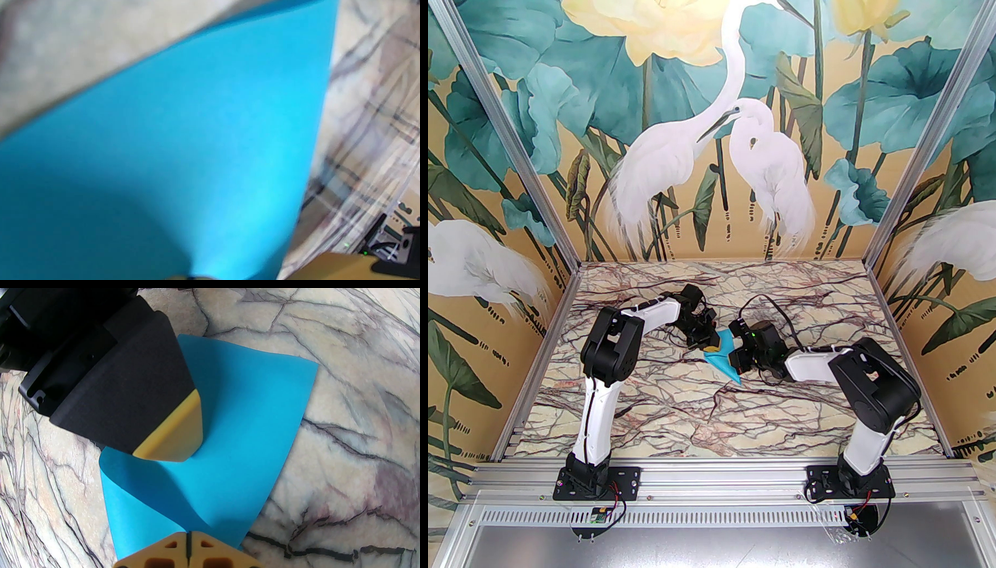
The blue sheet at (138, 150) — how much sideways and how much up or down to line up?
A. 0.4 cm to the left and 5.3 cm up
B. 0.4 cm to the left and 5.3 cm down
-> A
